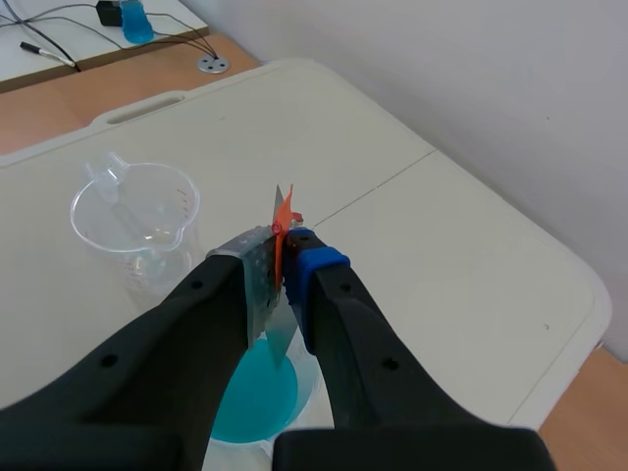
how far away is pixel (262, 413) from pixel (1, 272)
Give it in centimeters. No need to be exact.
27 cm.
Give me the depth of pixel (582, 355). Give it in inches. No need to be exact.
15 in.
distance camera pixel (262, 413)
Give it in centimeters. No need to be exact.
29 cm.
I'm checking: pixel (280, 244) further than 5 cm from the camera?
Yep.
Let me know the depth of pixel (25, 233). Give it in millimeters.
365 mm.
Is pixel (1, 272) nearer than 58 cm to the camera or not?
Yep.
